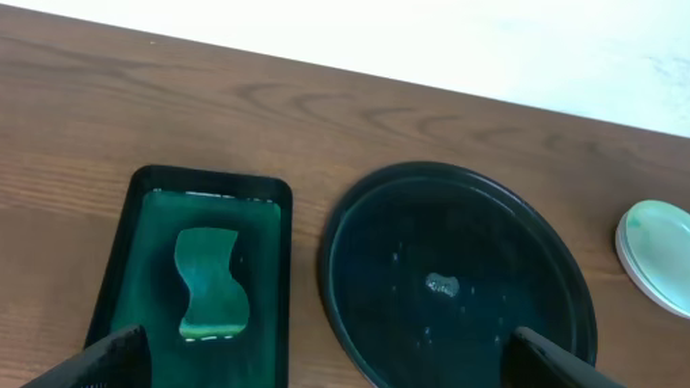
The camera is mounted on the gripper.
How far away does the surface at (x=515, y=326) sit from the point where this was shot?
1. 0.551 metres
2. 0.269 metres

1

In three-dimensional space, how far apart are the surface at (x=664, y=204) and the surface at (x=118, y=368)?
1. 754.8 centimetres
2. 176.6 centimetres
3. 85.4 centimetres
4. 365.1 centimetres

3

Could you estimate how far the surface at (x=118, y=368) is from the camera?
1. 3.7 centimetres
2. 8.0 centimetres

2

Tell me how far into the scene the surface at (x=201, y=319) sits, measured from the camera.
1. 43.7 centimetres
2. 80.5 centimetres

1

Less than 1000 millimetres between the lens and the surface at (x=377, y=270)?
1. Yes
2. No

1

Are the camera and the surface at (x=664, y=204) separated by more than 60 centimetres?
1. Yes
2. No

1

